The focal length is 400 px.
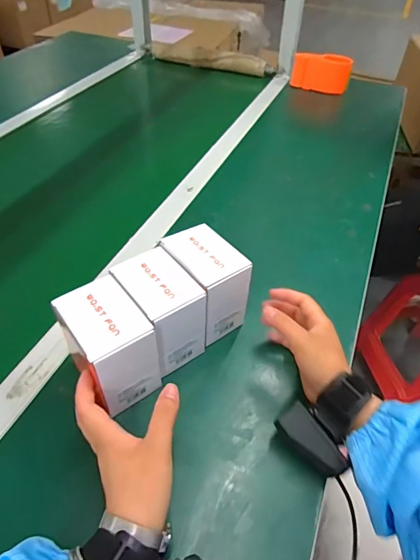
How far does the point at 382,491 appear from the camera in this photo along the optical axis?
1.001 ft

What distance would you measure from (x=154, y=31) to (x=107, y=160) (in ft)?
2.70

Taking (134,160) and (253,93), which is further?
(134,160)

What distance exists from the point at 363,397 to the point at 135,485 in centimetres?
20.4

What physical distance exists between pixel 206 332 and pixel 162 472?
0.565ft

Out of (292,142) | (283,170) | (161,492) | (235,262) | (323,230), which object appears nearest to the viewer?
(161,492)

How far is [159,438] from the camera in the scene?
303 mm

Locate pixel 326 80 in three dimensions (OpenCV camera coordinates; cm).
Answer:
(29.4, -50.1, 99.6)

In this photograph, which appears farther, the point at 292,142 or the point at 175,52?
the point at 175,52

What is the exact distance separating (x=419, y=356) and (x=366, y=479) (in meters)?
1.17

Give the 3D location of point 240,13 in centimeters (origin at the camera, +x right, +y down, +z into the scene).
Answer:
(15.7, -136.1, 202.0)

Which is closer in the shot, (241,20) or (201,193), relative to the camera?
(201,193)

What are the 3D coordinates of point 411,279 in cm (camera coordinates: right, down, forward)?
(53.1, -0.3, 104.0)

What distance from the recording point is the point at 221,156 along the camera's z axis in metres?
0.77

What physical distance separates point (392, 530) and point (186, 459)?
187 millimetres

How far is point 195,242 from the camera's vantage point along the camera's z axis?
17.12 inches

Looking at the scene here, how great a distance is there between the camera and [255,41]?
82.42 inches

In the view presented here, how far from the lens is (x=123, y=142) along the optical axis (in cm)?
122.5

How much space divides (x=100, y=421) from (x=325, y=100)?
994mm

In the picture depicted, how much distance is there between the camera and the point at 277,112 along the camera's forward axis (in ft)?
3.11

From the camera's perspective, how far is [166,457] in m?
0.30

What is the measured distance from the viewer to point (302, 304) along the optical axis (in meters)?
0.42

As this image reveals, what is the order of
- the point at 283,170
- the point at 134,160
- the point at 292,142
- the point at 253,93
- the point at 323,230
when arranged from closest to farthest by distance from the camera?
the point at 323,230
the point at 283,170
the point at 292,142
the point at 253,93
the point at 134,160
